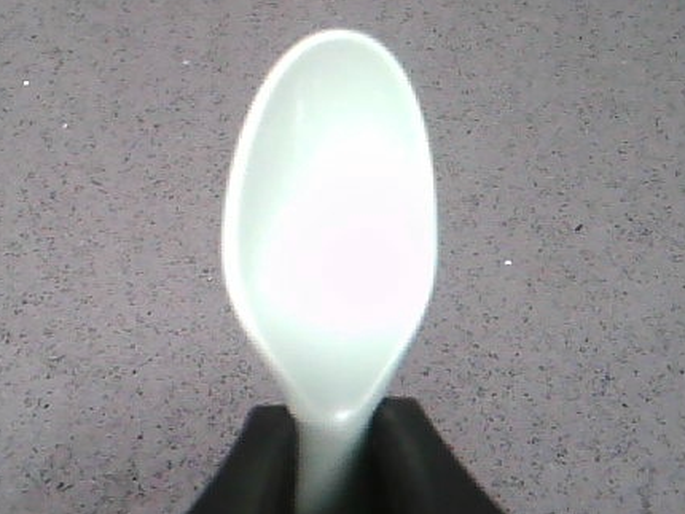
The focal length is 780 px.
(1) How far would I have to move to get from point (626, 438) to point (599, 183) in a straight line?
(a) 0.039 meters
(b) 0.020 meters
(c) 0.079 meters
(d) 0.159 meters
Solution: (d) 0.159 meters
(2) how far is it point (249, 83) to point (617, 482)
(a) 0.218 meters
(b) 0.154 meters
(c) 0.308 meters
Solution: (c) 0.308 meters
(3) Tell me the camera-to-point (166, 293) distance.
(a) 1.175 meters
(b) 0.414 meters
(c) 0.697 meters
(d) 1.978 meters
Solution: (b) 0.414 meters
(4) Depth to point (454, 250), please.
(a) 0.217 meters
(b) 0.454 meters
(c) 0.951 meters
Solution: (b) 0.454 meters
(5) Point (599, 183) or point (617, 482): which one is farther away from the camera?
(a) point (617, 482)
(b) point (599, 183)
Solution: (b) point (599, 183)
